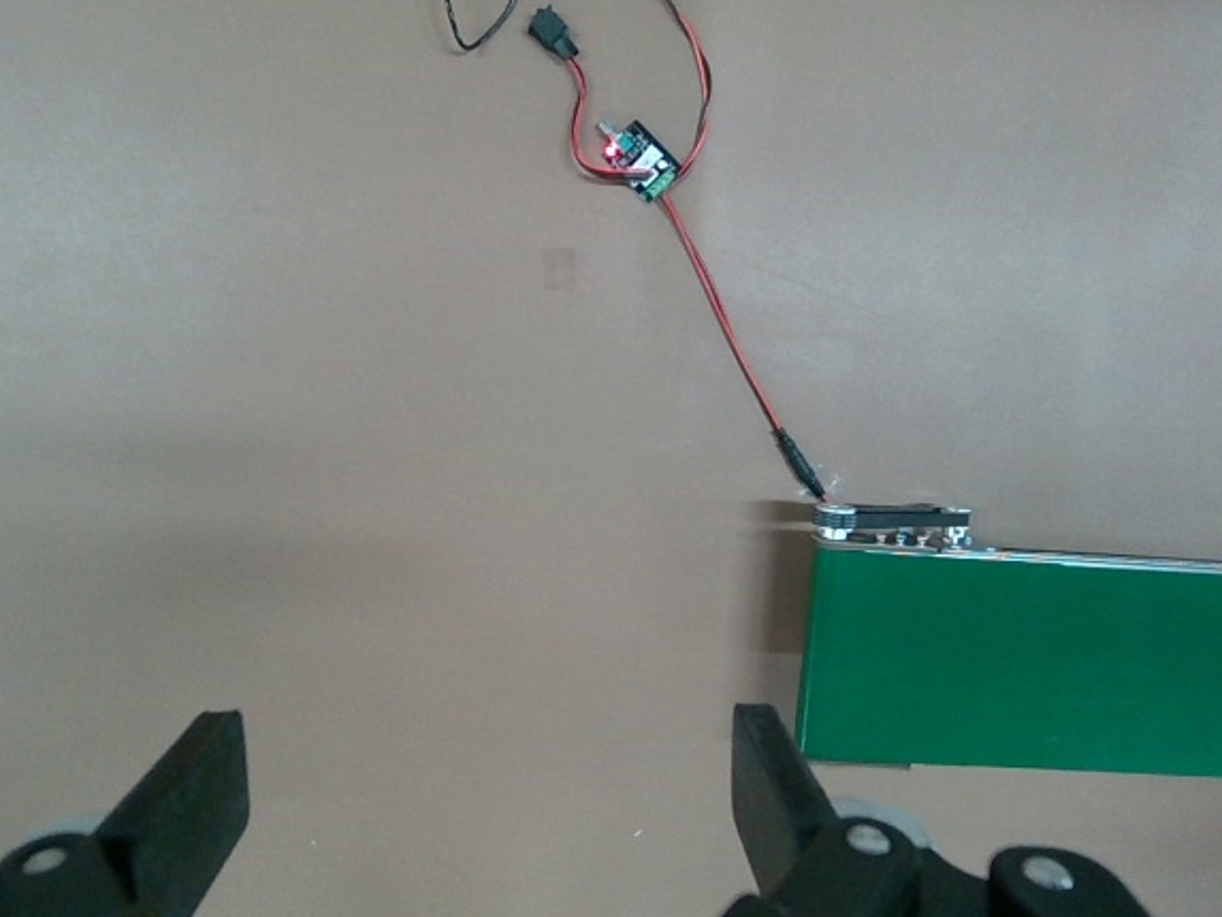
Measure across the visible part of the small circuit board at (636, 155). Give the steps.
Real size ≈ 6.4 cm
Edge pixels: (605, 122), (666, 187)
Size in the image = sqrt((666 - 605)^2 + (187 - 122)^2) = 89 px
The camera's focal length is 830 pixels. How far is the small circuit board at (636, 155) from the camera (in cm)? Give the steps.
Distance = focal length * real size / size in the image = 830 * 6.4 / 89 = 59.7 cm
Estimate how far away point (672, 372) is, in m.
0.61
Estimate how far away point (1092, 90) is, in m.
0.60
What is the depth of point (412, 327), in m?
0.60
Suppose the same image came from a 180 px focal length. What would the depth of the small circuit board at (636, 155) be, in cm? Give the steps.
Distance = focal length * real size / size in the image = 180 * 6.4 / 89 = 12.9 cm
